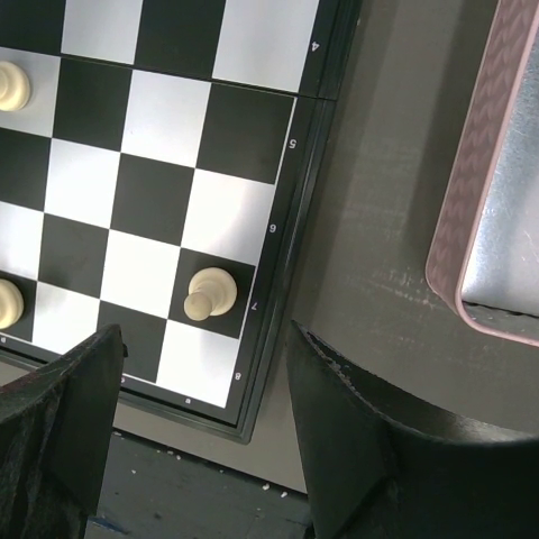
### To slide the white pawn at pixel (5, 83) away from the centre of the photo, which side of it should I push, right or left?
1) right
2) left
1)

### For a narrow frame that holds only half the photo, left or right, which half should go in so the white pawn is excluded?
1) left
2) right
2)

